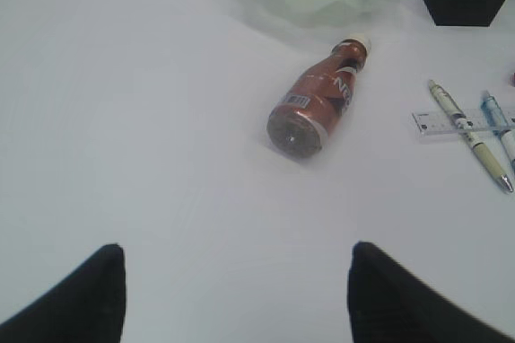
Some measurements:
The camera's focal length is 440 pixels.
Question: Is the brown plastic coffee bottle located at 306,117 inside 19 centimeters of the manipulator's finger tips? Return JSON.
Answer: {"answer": false}

